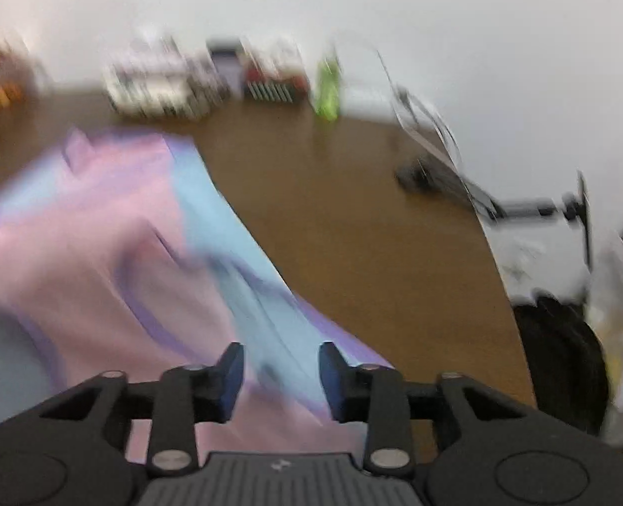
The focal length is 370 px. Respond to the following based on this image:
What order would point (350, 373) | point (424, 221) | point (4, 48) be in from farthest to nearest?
1. point (4, 48)
2. point (424, 221)
3. point (350, 373)

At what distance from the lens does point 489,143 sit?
0.67 metres

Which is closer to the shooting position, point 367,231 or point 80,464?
point 80,464

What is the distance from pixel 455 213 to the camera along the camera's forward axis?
37.3 centimetres

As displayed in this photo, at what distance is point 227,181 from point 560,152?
0.68 m

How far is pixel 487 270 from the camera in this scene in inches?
11.96

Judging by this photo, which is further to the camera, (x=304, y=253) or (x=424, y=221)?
(x=424, y=221)

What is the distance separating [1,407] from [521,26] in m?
0.85

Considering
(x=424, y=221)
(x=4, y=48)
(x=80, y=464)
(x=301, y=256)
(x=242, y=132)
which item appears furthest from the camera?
(x=4, y=48)

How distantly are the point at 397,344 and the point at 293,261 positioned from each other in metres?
0.10

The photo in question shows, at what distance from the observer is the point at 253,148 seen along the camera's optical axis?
44.5 centimetres

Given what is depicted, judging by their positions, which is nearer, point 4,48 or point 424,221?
point 424,221

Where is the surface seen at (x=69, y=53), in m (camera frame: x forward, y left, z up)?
(0.671, 0.567, 0.488)

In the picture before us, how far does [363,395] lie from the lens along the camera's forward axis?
89 mm

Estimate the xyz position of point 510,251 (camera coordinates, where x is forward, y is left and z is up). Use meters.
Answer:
(0.808, -0.475, 0.007)

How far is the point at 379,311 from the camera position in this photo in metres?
0.25

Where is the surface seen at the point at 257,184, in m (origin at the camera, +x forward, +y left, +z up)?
(0.374, 0.054, 0.070)

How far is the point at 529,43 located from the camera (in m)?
0.54

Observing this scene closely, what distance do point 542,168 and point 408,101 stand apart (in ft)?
1.12

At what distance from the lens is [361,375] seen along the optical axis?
0.317ft

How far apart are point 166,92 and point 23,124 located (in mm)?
313

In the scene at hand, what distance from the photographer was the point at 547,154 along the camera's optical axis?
0.65m

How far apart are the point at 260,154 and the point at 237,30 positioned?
376 mm
